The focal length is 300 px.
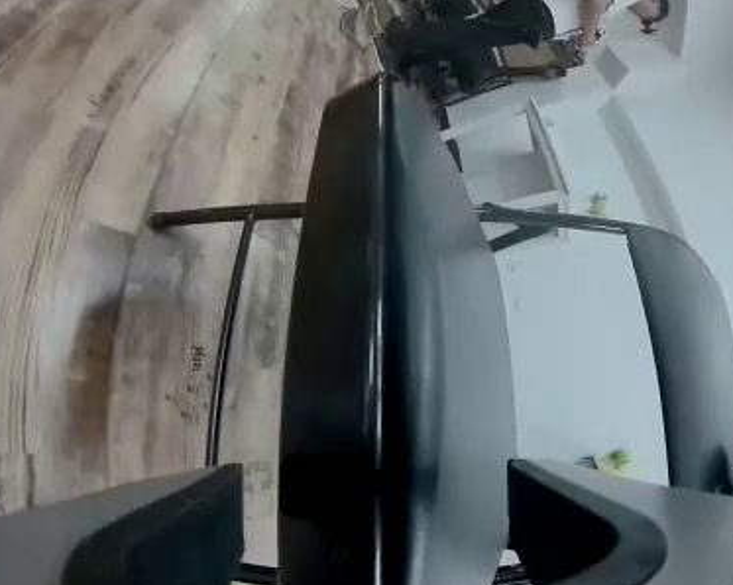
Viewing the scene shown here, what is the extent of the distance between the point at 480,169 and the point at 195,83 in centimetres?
242.4

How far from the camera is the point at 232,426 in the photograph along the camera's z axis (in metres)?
0.44

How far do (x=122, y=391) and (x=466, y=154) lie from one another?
289.4cm

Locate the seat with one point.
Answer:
(386, 417)

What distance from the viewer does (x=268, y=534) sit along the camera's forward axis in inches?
16.72

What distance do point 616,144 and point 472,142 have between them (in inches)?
48.44

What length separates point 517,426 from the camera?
1.68m

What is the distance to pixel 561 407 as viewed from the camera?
157.8cm

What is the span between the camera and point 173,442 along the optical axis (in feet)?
1.16

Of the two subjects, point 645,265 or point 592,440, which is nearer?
point 645,265

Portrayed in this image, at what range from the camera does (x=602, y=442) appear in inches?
53.78

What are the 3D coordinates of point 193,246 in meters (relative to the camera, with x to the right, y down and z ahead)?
(-0.285, -0.080, 0.457)

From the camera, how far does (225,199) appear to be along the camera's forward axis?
0.53 metres

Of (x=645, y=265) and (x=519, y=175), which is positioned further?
(x=519, y=175)

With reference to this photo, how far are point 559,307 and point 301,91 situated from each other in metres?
1.90

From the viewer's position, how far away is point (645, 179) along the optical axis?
1.62 metres

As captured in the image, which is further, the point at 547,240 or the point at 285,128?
the point at 547,240

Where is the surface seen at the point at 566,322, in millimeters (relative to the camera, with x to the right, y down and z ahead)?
(1324, 181, 1713)
